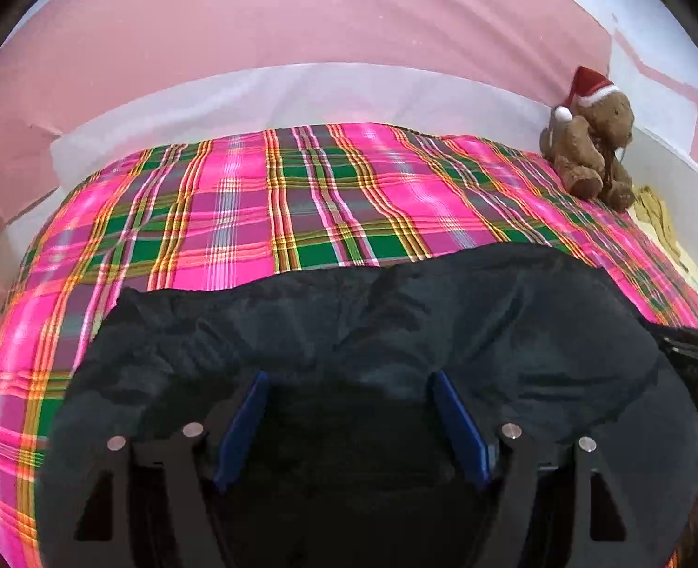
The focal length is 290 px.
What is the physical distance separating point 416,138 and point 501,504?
0.67 meters

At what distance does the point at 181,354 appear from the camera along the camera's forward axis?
4.96 inches

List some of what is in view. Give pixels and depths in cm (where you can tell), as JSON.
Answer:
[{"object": "large black garment", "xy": [376, 321]}, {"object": "white headboard", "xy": [306, 93], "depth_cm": 51.1}, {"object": "red Santa hat", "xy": [590, 83]}]

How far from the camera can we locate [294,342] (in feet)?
0.44

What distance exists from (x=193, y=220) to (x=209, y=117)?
355 millimetres

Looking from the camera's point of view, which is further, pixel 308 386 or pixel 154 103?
pixel 154 103

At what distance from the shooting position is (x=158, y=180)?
1.194ft

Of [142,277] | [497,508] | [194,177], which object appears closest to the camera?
[497,508]

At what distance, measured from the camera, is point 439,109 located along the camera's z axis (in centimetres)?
59.1

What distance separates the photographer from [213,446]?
0.209 feet

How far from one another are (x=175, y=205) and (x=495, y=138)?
0.80 meters

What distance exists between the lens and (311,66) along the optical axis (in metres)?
0.47

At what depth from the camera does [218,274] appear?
9.94 inches

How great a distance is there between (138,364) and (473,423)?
0.520 feet

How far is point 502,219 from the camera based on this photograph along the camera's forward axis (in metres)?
0.38

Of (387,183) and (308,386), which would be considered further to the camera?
(387,183)

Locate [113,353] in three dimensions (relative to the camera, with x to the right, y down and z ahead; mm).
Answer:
(-136, 38, 119)

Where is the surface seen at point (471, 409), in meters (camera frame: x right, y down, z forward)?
(0.041, 0.041, 0.082)
